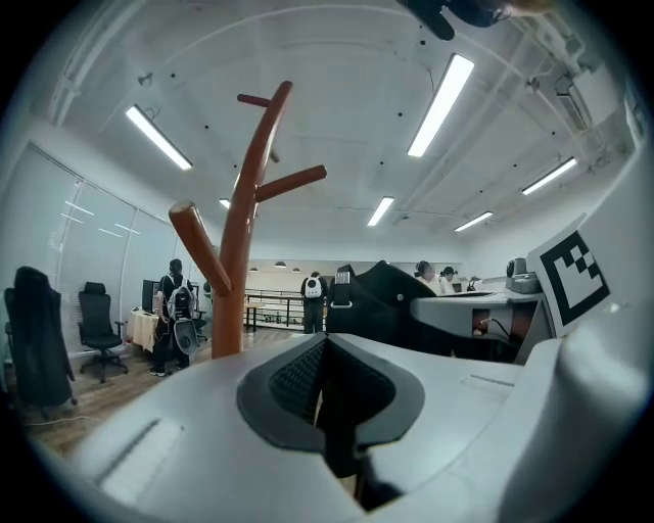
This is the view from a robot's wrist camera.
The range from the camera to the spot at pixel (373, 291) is 0.16m.
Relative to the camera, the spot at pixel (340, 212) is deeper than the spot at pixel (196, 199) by 1.51m.
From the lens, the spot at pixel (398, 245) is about 4.67m away.
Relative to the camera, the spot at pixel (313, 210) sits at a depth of 4.52m.
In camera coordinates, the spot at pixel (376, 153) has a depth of 2.41m.
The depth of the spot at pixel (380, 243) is 4.70m.
